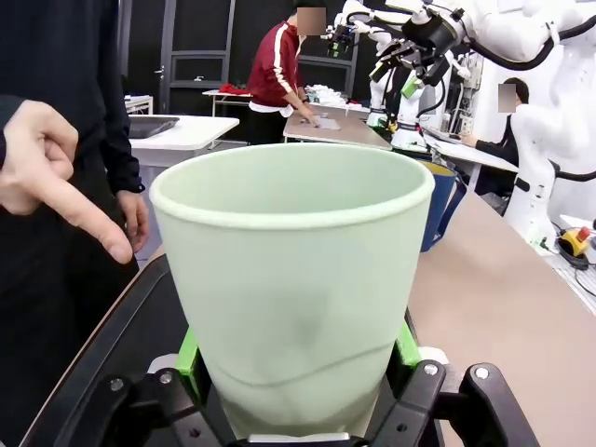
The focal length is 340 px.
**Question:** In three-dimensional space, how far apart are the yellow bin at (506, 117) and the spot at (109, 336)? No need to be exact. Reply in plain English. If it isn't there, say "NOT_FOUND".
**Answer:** NOT_FOUND

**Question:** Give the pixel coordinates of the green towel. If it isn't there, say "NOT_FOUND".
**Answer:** NOT_FOUND

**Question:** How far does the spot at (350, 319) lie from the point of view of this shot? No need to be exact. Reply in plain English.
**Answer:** Measured from the camera, the spot at (350, 319) is 8 cm away.

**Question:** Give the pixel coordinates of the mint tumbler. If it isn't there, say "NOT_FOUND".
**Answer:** (293, 279)

